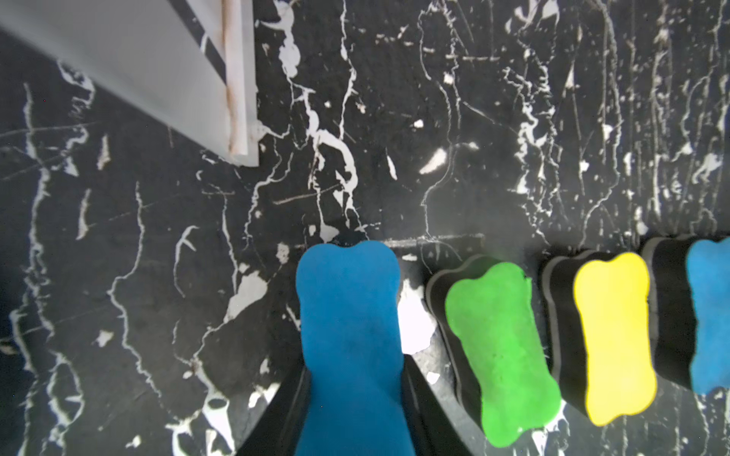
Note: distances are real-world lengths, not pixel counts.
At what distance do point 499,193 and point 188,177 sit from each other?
0.137m

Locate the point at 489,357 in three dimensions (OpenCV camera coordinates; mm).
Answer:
(55, 52, 105)

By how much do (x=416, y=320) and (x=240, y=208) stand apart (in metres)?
0.091

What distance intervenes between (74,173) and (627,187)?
0.251 metres

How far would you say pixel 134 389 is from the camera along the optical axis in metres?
0.103

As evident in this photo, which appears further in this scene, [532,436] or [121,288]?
[532,436]

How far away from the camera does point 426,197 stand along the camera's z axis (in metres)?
0.117

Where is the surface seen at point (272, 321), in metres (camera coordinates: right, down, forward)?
(-0.036, 0.039, 0.108)

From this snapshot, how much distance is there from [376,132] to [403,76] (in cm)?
2.6

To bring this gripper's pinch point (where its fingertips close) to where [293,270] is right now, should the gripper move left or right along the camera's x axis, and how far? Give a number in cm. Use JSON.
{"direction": "left", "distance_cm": 2.7}

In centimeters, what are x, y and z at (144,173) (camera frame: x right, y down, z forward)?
(-8.3, -1.8, 10.0)

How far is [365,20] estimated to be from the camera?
0.356 ft

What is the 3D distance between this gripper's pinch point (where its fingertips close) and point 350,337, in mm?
17

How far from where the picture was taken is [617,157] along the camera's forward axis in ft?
0.432

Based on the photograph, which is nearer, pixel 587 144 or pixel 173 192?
pixel 173 192

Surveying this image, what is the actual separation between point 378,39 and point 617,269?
0.142m

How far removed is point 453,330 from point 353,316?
44mm

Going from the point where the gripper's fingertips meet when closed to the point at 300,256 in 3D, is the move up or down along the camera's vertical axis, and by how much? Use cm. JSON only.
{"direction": "up", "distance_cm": 3.7}

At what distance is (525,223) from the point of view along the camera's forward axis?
0.125 metres

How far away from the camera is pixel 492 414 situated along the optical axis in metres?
0.106

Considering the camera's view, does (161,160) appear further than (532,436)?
No

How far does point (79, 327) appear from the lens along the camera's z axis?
0.099 m

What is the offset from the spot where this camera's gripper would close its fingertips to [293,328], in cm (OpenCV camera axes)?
(-2.8, -0.8, 1.4)

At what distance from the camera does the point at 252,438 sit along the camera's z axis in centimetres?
6.0

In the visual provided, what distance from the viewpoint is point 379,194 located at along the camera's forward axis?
0.372 ft
